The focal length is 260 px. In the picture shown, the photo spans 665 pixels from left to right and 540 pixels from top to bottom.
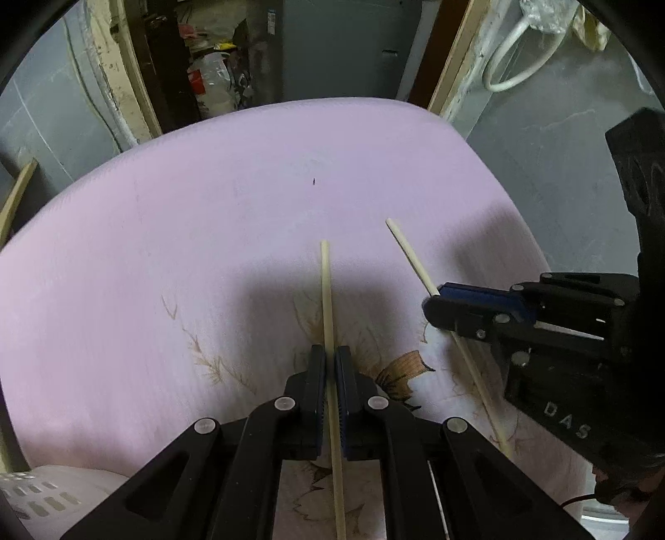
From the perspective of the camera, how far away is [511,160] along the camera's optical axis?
49.3 cm

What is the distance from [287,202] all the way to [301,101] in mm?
108

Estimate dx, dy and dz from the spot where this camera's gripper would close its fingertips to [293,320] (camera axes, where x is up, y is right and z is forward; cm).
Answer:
(1.9, -1.8, -0.1)

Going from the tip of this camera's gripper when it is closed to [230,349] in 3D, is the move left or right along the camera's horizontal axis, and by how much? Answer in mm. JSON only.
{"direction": "left", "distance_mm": 50}

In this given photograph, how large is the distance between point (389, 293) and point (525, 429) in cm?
13.7

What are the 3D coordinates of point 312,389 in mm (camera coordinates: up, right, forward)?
(-35, -6, 86)

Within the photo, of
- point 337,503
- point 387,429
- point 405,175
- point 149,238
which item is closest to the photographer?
point 387,429

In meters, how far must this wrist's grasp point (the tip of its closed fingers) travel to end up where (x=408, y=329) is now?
0.046

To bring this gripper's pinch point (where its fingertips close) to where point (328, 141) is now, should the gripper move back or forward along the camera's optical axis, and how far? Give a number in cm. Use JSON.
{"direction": "forward", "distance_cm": 2.9}

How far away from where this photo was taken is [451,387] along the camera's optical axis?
0.406 ft

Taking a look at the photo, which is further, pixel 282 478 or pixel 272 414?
pixel 282 478

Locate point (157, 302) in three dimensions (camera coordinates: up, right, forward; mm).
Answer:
(-7, -97, 122)

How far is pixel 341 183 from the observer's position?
0.502 ft

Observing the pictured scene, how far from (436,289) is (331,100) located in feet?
0.583

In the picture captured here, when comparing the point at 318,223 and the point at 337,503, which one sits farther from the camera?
the point at 318,223

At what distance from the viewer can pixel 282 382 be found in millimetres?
119

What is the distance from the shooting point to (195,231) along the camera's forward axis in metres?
0.134

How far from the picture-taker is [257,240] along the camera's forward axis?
139 millimetres

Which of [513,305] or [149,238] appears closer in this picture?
[513,305]

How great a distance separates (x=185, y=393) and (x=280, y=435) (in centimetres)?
7.3

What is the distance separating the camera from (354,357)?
0.126 m

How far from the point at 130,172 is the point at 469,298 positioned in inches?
9.15

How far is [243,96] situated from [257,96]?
172mm

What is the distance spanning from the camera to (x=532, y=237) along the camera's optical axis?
162 millimetres

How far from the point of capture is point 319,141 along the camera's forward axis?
0.519ft

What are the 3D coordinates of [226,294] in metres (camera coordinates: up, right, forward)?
(-0.003, -0.054, 0.130)

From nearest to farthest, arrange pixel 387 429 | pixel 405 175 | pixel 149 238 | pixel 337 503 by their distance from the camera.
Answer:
pixel 387 429, pixel 337 503, pixel 149 238, pixel 405 175
